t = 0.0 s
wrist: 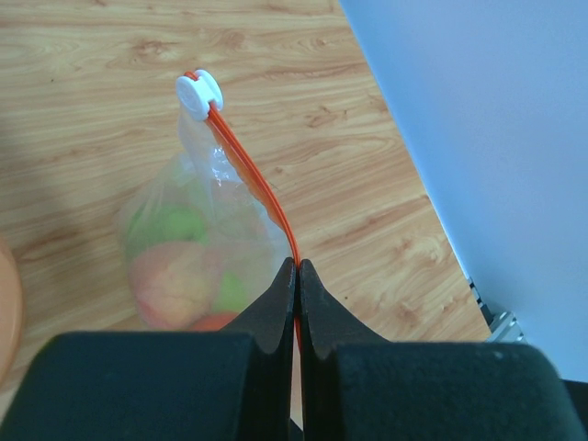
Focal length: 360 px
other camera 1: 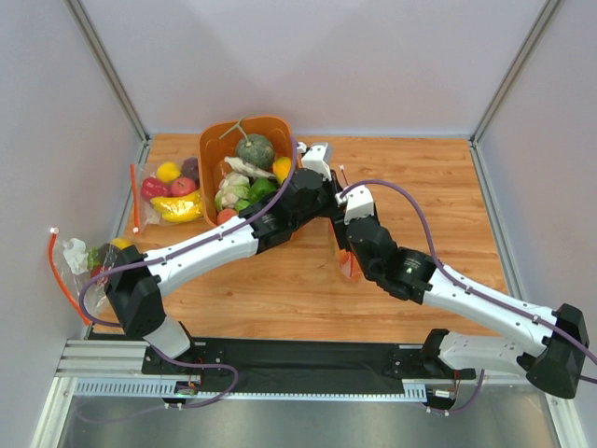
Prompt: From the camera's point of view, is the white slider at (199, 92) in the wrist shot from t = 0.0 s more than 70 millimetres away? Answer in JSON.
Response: {"answer": true}

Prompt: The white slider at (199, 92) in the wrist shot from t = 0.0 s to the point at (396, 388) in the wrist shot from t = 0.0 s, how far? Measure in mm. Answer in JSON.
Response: {"answer_mm": 119}

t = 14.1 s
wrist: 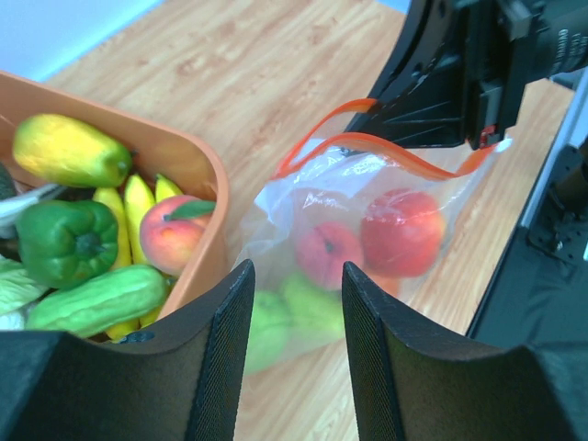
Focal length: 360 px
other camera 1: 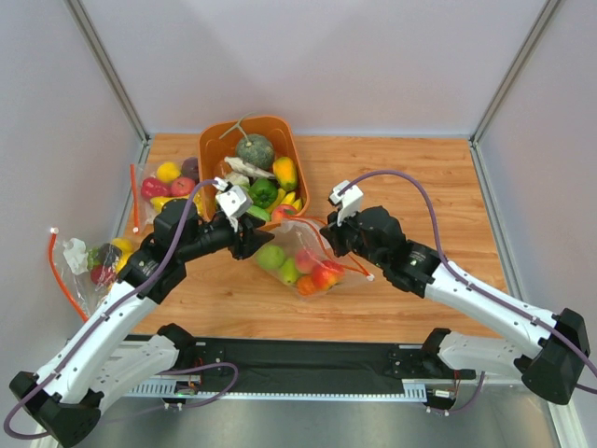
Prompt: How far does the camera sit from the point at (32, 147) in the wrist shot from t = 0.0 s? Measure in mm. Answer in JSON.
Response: {"answer_mm": 331}

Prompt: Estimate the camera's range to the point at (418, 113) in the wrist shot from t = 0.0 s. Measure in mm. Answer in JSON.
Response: {"answer_mm": 638}

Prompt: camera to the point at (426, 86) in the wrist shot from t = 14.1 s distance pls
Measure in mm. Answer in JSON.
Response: {"answer_mm": 195}

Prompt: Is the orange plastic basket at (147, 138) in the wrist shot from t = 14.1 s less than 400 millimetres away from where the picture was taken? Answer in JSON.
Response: {"answer": true}

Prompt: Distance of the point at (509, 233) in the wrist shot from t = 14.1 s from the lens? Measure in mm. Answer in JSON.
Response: {"answer_mm": 479}

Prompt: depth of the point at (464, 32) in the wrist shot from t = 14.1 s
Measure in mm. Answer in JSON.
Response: {"answer_mm": 165}

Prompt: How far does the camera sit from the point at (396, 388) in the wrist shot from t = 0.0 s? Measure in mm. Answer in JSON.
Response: {"answer_mm": 30}

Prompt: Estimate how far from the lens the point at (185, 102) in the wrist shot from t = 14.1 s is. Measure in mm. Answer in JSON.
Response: {"answer_mm": 549}

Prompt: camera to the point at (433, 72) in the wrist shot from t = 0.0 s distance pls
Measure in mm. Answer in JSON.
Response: {"answer_mm": 595}

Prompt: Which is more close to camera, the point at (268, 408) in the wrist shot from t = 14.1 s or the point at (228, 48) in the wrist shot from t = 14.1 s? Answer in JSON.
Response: {"answer": "point at (268, 408) in the wrist shot from t = 14.1 s"}

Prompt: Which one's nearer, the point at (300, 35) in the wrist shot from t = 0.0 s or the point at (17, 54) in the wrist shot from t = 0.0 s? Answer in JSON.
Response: {"answer": "point at (17, 54) in the wrist shot from t = 0.0 s"}

